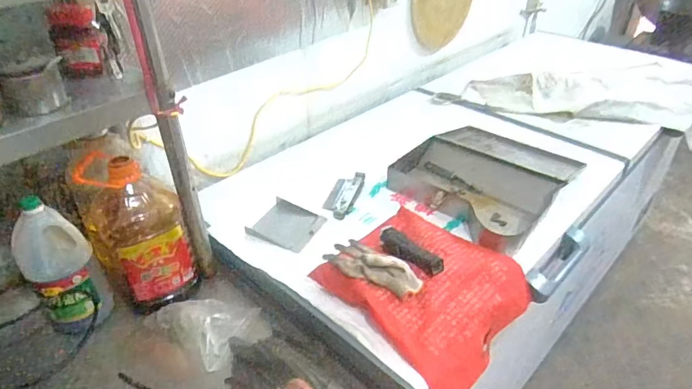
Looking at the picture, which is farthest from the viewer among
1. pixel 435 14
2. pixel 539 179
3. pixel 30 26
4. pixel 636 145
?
pixel 435 14

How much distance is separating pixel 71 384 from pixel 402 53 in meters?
1.29

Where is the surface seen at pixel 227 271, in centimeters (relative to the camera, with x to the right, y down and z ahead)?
(-24.8, 16.0, 98.6)

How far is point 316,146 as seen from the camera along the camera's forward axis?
4.650 ft

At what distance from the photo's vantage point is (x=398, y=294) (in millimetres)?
820

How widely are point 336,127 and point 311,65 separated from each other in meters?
0.22

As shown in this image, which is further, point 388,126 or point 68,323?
point 388,126

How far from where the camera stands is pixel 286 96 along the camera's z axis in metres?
1.33

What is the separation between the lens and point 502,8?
210.3 cm

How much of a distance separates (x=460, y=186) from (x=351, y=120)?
490mm

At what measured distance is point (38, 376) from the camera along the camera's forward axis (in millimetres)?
760

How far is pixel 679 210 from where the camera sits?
7.023 ft

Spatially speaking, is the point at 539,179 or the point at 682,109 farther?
the point at 682,109

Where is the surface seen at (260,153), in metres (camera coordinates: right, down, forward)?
(-0.242, -0.115, 1.335)

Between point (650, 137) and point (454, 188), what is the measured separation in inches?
26.18

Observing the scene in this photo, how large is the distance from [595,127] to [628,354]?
2.711 feet

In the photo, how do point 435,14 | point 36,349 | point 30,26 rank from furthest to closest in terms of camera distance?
point 435,14, point 36,349, point 30,26

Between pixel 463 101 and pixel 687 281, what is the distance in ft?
3.93

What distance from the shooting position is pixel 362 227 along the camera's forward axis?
1015 mm

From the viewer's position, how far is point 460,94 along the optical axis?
1536mm

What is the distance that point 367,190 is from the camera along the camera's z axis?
1141 millimetres

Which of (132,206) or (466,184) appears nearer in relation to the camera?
(132,206)

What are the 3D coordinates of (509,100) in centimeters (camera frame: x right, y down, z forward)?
(52.5, -30.1, 151.0)
